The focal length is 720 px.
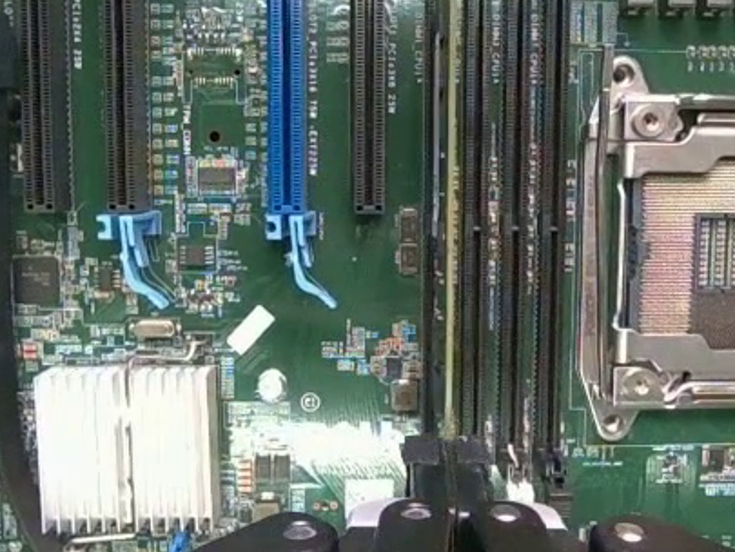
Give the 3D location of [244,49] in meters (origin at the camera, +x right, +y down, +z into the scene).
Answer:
(-0.032, -0.059, 0.184)

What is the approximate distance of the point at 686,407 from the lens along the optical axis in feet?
0.625

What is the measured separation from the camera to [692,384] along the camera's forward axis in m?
0.190

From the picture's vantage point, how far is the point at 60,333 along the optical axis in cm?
19.4

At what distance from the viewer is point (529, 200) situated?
18.7cm

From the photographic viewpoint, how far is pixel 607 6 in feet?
0.598

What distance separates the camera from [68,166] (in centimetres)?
18.7

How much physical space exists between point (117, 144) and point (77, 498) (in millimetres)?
91

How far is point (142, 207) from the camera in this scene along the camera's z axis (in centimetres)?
18.5

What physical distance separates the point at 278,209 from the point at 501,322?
6.6cm

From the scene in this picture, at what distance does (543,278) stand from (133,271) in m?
0.105

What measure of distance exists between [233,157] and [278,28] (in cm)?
3.5

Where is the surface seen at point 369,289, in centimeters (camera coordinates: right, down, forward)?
(0.1, 0.3, 19.1)

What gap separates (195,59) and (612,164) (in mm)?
113

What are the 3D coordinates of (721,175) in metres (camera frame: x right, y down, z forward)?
(0.094, -0.027, 0.184)

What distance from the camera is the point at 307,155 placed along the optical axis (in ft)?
0.613

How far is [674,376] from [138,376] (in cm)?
14.2

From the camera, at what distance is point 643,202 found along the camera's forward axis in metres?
0.186
